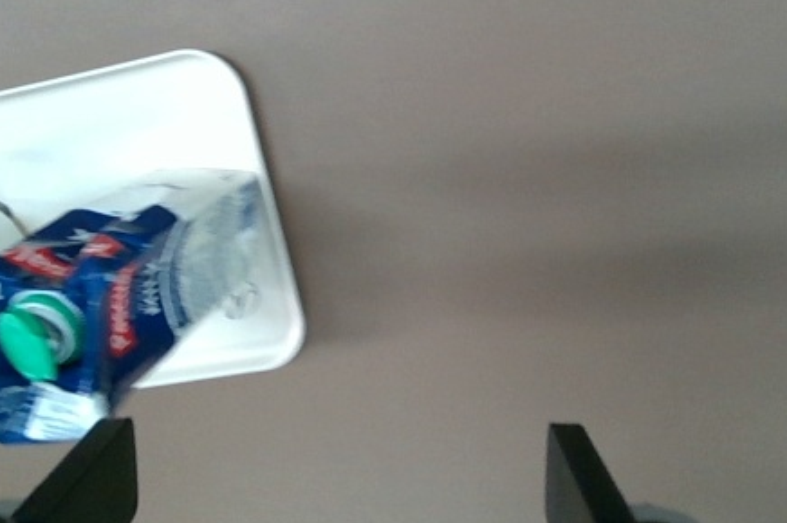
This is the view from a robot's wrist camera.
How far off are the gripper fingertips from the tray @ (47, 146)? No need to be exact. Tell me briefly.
The distance separating the tray @ (47, 146) from the fingertips is 15 in.
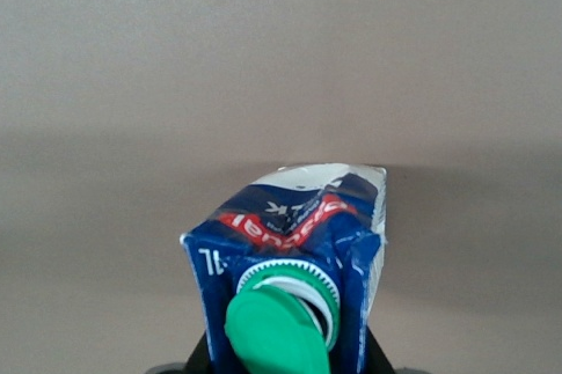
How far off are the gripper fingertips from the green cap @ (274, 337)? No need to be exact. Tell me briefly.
The distance separating the green cap @ (274, 337) from the fingertips is 2 in.
